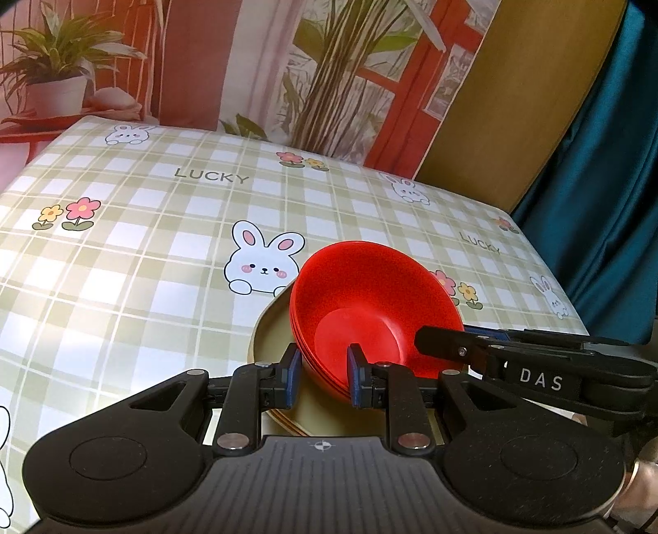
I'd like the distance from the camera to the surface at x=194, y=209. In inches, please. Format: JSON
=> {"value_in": 11}
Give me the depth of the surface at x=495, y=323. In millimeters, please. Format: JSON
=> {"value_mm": 322}
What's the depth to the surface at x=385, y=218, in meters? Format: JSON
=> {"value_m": 0.38}
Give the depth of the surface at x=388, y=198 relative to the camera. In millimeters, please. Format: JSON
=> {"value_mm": 426}
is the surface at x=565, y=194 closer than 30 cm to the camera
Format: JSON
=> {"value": false}
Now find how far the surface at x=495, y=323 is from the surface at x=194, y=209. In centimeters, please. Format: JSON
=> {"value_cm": 35}
